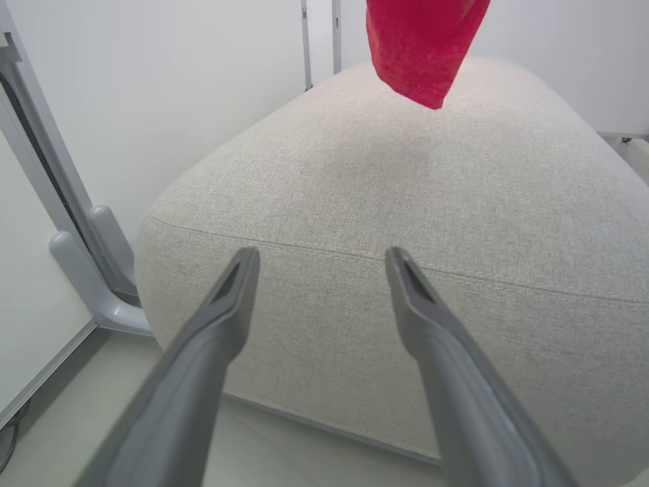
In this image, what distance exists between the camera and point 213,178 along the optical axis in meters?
0.36

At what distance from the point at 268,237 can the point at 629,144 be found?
161.8 cm

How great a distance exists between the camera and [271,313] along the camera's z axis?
0.29 m

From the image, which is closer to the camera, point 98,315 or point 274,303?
point 274,303

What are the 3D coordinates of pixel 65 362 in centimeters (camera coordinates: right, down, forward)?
(-46.3, 21.4, 59.4)

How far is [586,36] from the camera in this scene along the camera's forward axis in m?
0.99

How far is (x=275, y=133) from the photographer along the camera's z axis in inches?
16.98

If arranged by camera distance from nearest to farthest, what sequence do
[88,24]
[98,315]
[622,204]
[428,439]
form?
1. [622,204]
2. [428,439]
3. [88,24]
4. [98,315]

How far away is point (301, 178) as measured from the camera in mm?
326

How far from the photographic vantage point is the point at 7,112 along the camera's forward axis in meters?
0.40

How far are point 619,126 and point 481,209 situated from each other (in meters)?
1.33

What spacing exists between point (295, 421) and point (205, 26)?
2.693 feet

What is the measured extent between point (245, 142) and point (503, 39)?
1.10m

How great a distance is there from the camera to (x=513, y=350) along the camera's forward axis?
0.23m

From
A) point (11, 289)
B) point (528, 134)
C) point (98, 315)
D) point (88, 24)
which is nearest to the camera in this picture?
point (528, 134)

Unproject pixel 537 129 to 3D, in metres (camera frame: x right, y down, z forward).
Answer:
(0.251, -0.135, 0.377)

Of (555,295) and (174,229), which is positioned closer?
(555,295)

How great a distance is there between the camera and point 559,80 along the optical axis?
1.09 meters

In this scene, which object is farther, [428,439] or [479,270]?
[428,439]

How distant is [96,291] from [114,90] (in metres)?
0.34

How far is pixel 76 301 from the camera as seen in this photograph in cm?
53.6

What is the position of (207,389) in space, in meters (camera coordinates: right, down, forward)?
(-0.024, 0.030, 0.069)

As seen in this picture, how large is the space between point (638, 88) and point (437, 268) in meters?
1.37
